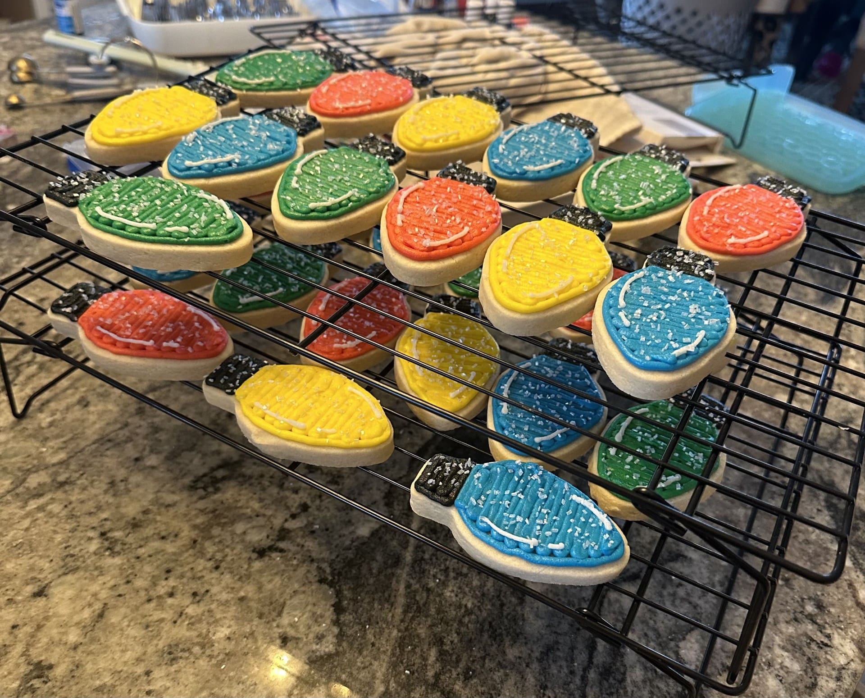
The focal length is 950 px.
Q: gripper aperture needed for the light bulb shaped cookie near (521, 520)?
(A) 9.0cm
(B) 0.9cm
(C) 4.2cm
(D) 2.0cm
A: (C) 4.2cm
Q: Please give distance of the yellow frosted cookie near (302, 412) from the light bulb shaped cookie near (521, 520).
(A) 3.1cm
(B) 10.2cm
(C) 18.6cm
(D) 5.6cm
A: (B) 10.2cm
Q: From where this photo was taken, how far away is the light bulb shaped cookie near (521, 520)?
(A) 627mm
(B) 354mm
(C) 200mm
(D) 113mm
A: (B) 354mm
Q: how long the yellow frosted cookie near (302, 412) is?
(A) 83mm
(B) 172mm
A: (A) 83mm
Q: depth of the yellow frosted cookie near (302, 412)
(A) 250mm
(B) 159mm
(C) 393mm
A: (C) 393mm
